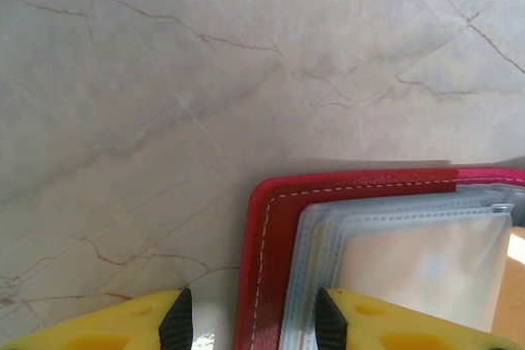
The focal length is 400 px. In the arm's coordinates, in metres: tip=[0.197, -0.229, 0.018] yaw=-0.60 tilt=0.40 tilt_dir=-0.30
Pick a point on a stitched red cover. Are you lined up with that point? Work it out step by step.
Stitched red cover: pixel (278, 201)
Where the gripper would land: (253, 307)
Error right in the image ≈ 0.006 m
Error up in the image ≈ 0.026 m
Image right, in the arm's axes = (cos(yaw), sin(yaw)) = (cos(-0.60), sin(-0.60)) = (0.825, -0.565)
Image up, in the arm's axes = (-sin(yaw), cos(yaw)) = (0.565, 0.825)
Move = error right · image right + error up · image up = 0.006 · (0.825, -0.565) + 0.026 · (0.565, 0.825) = (0.020, 0.018) m
Target = tip + move = (0.197, -0.229) + (0.020, 0.018) = (0.217, -0.211) m
Length of the move = √(0.020² + 0.018²) = 0.027 m
Lined up (within 0.02 m)? 0.027 ≥ 0.02, so no
